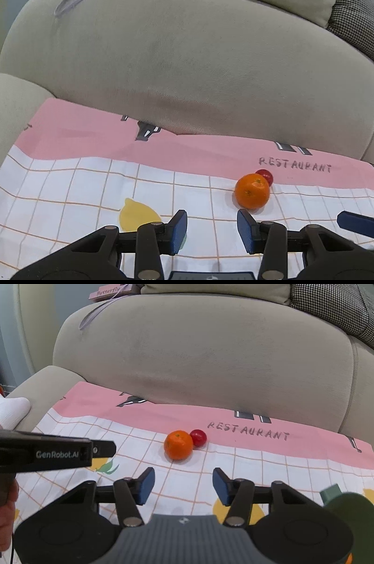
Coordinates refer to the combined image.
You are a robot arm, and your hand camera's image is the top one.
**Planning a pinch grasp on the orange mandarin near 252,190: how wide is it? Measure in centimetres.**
Maybe 4.5 cm.

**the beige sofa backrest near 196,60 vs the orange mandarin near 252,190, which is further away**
The farther one is the beige sofa backrest.

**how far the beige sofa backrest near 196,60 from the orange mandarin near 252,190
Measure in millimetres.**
About 235 mm.

